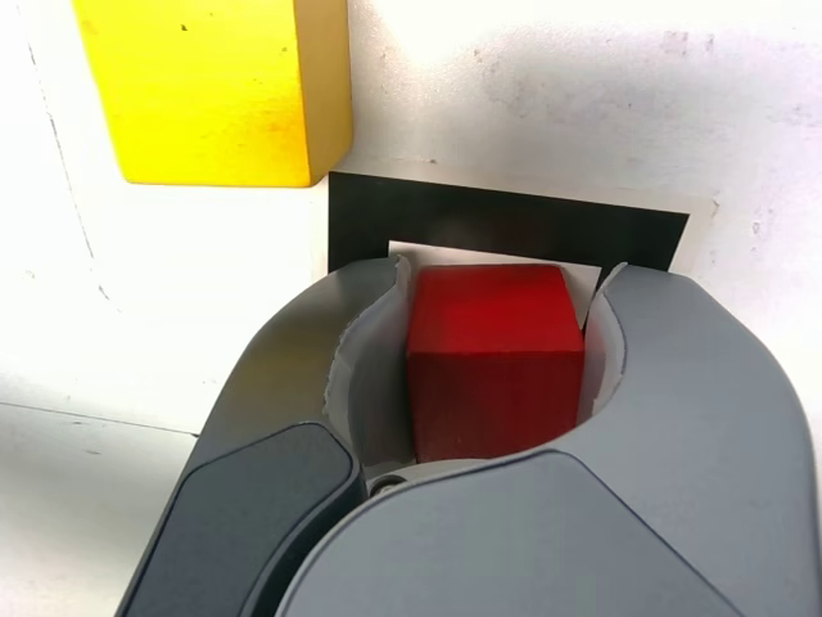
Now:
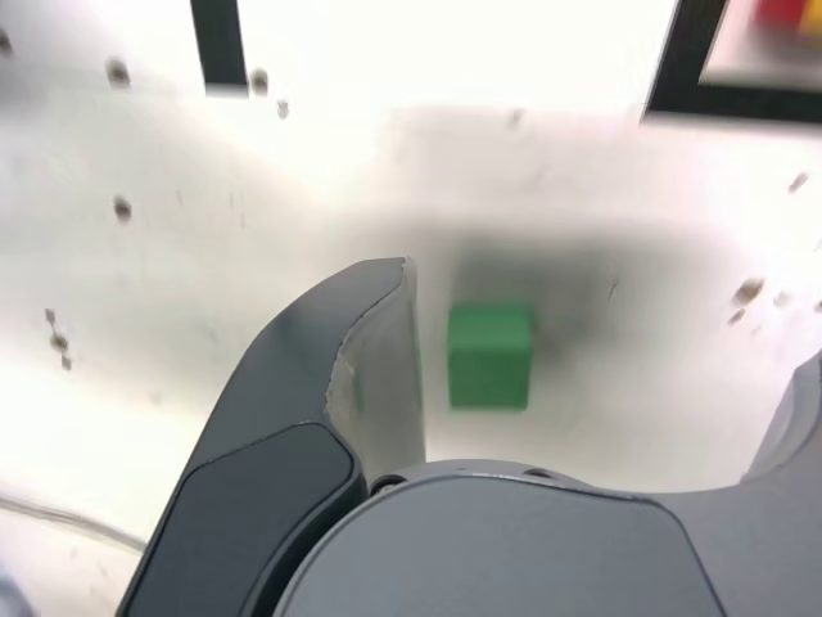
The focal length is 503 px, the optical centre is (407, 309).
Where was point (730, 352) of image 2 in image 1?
out of view
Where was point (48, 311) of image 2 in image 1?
out of view
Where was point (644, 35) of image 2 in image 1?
hidden
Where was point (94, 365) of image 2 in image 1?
out of view
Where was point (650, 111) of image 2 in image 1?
hidden
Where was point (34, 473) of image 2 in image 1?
out of view
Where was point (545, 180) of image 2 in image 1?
hidden
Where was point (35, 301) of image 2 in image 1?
out of view
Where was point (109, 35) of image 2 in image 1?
out of view
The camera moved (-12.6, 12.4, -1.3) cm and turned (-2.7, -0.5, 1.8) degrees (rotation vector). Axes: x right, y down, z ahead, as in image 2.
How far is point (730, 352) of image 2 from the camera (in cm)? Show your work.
Same point in image 1: out of view, so can't triangulate
Depth ≈ 26.6 cm
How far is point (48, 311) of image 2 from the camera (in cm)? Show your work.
Same point in image 1: out of view, so can't triangulate
Depth ≈ 30.0 cm
